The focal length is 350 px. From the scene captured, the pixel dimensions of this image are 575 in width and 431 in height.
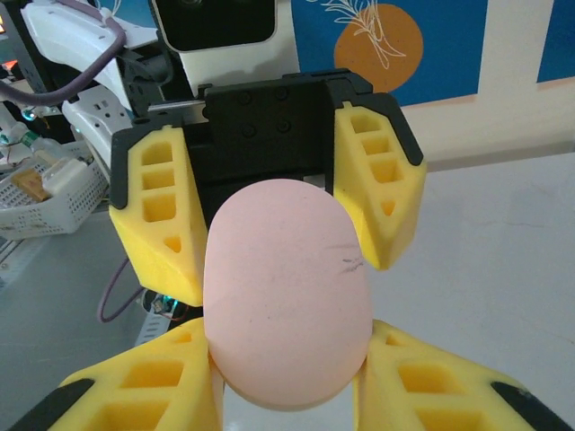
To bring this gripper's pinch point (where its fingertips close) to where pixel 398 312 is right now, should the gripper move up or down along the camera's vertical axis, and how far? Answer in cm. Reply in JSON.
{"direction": "down", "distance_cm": 9.7}

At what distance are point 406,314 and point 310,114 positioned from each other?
389 millimetres

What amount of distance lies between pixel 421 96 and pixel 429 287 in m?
0.398

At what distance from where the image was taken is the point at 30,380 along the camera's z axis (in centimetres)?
50.6

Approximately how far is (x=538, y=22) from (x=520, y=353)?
0.567 m

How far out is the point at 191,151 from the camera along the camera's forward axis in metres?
0.153

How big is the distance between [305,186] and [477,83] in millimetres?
728

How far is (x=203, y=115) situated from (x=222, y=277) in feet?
0.297

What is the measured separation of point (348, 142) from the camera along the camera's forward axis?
0.418 ft

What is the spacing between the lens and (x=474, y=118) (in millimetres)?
719

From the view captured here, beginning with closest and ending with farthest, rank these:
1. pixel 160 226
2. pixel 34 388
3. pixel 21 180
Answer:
pixel 160 226, pixel 34 388, pixel 21 180

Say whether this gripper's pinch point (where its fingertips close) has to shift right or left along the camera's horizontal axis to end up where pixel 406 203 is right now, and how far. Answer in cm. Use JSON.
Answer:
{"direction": "right", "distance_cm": 3.7}

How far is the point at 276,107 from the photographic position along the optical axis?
0.152 meters

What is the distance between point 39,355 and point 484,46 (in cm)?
91.4

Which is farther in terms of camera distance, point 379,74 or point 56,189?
point 56,189

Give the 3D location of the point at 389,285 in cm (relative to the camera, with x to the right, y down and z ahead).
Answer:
(15.1, 10.3, 51.3)

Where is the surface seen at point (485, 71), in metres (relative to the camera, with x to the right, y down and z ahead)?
(0.379, -0.274, 0.663)

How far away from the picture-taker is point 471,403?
0.188ft

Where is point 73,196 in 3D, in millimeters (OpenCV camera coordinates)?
(-503, -46, 829)

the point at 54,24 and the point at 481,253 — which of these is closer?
the point at 54,24

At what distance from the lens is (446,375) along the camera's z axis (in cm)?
6.6

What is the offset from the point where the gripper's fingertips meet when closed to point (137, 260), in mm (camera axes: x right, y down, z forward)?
(-48, -19, 17)

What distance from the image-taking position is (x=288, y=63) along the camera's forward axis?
16.4 centimetres

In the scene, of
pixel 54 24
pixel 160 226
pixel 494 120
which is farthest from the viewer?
pixel 494 120

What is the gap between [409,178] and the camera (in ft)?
0.387

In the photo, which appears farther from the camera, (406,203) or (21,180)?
(21,180)

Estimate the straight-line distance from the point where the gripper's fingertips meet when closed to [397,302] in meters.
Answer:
0.430
